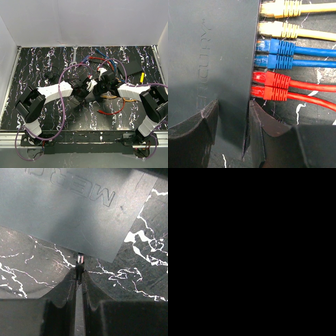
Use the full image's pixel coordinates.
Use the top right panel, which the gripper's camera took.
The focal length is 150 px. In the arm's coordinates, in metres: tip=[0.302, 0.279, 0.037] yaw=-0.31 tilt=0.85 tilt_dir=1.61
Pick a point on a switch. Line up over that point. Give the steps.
Switch: pixel (208, 52)
Going straight down, the gripper lands at: (232, 103)
Gap right in the picture ~ -0.022 m
Gap up in the picture ~ 0.050 m
Picture right, in the arm's axes = (cos(yaw), sin(yaw)) = (cos(-0.31), sin(-0.31)) = (0.952, -0.305)
Picture up, in the arm's axes = (-sin(yaw), cos(yaw)) = (0.305, 0.952)
Move = gap right * picture right + gap up * picture up = -0.022 * (0.952, -0.305) + 0.050 * (0.305, 0.952) = (-0.006, 0.054) m
New position = tip + move = (0.302, 0.279) + (-0.006, 0.054) = (0.296, 0.333) m
Length of the move = sqrt((-0.006)**2 + 0.054**2) = 0.054 m
Lined up already (within 0.02 m)? 0.054 >= 0.02, so no
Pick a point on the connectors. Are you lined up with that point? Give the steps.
Connectors: pixel (277, 47)
Going straight down, the gripper lands at: (232, 103)
Gap right in the picture ~ 0.042 m
Gap up in the picture ~ 0.051 m
Picture right, in the arm's axes = (cos(yaw), sin(yaw)) = (cos(-0.31), sin(-0.31)) = (0.952, -0.305)
Picture up, in the arm's axes = (-sin(yaw), cos(yaw)) = (0.305, 0.952)
Move = gap right * picture right + gap up * picture up = 0.042 * (0.952, -0.305) + 0.051 * (0.305, 0.952) = (0.056, 0.036) m
New position = tip + move = (0.302, 0.279) + (0.056, 0.036) = (0.358, 0.315) m
Length of the move = sqrt(0.056**2 + 0.036**2) = 0.067 m
Lined up (within 0.02 m)? 0.067 >= 0.02, so no
